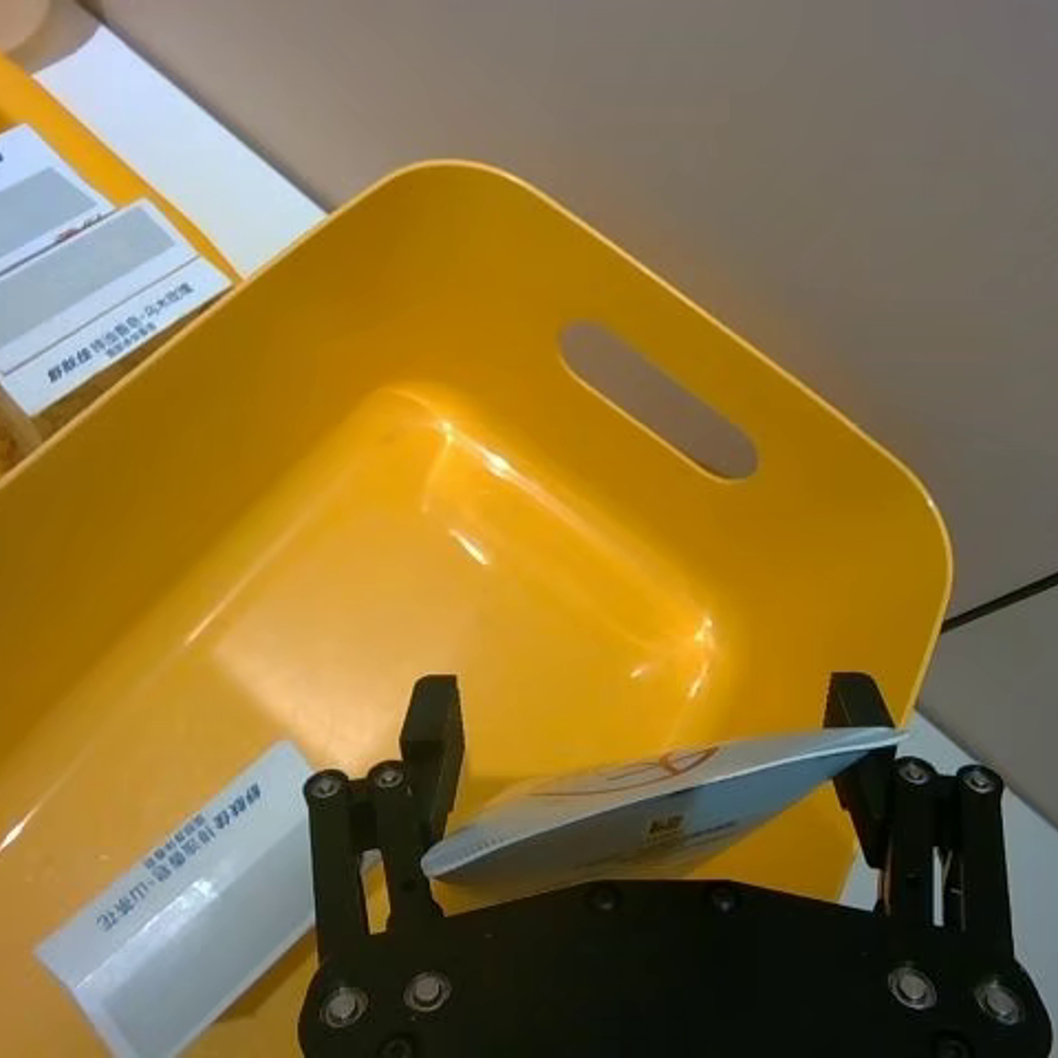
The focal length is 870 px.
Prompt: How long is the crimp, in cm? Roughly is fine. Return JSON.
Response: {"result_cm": 7}

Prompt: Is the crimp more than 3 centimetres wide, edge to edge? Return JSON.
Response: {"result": false}

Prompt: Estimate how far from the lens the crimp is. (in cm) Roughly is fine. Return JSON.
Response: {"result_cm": 13}

